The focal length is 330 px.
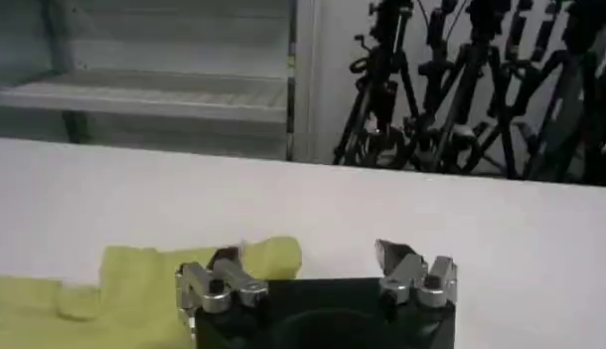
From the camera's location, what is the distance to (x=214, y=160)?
432 mm

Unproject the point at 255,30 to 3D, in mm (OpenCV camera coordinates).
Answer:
(-162, -492, 1136)

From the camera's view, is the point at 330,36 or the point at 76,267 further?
the point at 330,36

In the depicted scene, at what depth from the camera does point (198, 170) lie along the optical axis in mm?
408

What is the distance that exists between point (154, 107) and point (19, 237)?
0.694 m

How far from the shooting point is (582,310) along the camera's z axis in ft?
0.755

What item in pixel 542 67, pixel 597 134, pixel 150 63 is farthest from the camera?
pixel 150 63

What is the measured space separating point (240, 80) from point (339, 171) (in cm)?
86.5

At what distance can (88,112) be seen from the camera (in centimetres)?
131.7

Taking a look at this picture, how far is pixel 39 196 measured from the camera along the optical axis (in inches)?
13.48

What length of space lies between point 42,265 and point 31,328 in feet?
0.211

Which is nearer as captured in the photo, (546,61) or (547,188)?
(547,188)

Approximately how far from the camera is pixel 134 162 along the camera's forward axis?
0.421 metres

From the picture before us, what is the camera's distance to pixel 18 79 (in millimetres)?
1074

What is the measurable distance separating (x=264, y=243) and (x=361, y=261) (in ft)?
0.266

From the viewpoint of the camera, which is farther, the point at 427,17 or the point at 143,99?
the point at 427,17

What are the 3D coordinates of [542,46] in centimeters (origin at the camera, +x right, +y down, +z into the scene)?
(76.9, -41.0, 104.5)

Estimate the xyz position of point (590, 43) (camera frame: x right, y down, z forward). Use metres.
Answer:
(0.779, -0.354, 0.883)

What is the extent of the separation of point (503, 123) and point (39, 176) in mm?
1157

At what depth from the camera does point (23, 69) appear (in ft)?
3.570

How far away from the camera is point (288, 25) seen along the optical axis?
1.116 m

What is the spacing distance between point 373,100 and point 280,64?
0.447 metres

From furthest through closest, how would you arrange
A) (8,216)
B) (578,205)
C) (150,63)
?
1. (150,63)
2. (578,205)
3. (8,216)
